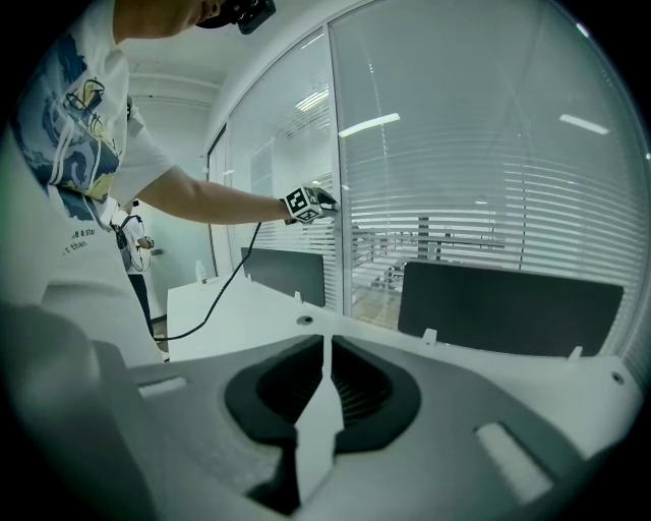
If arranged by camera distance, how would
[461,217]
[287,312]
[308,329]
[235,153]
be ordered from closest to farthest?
[461,217]
[308,329]
[287,312]
[235,153]

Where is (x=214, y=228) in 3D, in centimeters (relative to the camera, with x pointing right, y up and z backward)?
(-149.1, 39.4, -174.3)

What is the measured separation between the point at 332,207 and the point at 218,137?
212.3 cm

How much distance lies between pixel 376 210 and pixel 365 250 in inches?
5.57

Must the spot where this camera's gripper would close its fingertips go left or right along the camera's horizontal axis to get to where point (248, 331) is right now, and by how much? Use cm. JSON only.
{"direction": "left", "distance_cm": 28.8}

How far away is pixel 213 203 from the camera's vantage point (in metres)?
0.284

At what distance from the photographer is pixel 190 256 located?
1.859 m

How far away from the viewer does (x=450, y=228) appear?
354 mm

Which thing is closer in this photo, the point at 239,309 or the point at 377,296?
the point at 377,296

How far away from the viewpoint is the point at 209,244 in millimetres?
2041

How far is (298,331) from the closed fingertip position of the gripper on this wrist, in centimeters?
46.8

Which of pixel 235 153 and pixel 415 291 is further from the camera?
pixel 235 153

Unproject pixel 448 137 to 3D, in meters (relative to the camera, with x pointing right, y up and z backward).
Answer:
(0.343, 0.342, -0.299)

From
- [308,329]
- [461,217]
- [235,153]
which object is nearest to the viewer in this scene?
[461,217]

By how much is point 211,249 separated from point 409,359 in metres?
2.701

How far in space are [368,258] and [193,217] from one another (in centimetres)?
51.2

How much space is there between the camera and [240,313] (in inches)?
24.66

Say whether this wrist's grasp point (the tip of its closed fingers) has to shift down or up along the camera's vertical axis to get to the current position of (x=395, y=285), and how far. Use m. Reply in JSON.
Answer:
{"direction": "down", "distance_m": 0.035}

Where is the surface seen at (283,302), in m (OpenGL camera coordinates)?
(-0.216, -0.219, -0.725)

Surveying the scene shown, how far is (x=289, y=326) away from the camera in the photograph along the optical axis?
1.794 feet

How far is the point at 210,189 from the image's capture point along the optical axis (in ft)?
0.906

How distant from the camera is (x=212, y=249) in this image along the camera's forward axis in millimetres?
2030

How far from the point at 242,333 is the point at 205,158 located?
275.0cm

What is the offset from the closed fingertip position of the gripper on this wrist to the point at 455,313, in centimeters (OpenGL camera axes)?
(35.5, -9.8, -22.6)

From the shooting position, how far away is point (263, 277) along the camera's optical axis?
925 millimetres

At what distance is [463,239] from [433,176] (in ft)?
0.638

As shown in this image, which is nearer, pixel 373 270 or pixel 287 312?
pixel 373 270
